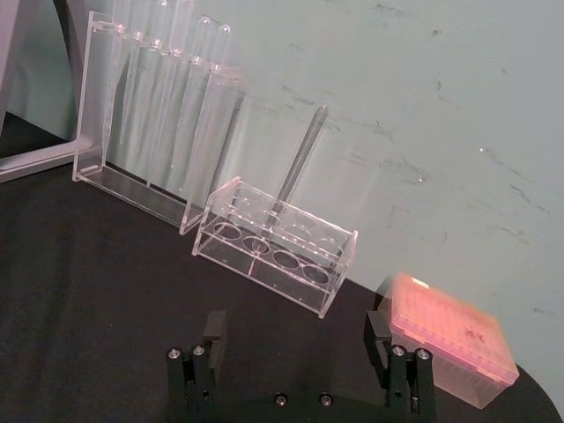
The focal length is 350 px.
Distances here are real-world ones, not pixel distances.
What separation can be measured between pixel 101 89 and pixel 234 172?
0.571ft

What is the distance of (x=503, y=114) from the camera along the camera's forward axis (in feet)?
1.069

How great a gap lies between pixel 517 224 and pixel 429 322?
0.142 metres

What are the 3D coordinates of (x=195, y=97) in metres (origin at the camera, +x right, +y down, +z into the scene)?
(-0.099, -0.134, 0.405)

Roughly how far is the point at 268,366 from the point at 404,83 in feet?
0.961

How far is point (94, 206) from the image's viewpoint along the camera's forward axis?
14.98 inches

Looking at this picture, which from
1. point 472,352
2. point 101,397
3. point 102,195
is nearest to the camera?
point 101,397

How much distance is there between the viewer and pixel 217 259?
1.226ft

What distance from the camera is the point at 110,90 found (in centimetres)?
38.1

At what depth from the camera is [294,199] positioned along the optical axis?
1.381 ft

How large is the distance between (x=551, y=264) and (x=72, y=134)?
24.20 inches

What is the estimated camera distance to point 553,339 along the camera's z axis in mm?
389

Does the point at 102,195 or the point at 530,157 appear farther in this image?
the point at 102,195

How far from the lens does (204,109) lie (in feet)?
1.324

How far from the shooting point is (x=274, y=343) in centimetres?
30.8

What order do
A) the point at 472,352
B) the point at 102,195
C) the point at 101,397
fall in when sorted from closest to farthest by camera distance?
1. the point at 101,397
2. the point at 472,352
3. the point at 102,195

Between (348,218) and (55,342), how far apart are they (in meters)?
0.304

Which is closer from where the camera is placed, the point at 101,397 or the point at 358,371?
the point at 101,397

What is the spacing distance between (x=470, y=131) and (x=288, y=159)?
0.624 ft

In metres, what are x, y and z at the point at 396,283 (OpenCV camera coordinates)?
(0.127, 0.079, 0.380)

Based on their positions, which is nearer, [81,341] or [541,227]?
[81,341]

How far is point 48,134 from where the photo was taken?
19.23 inches

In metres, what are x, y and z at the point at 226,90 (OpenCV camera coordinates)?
(-0.056, -0.129, 0.368)
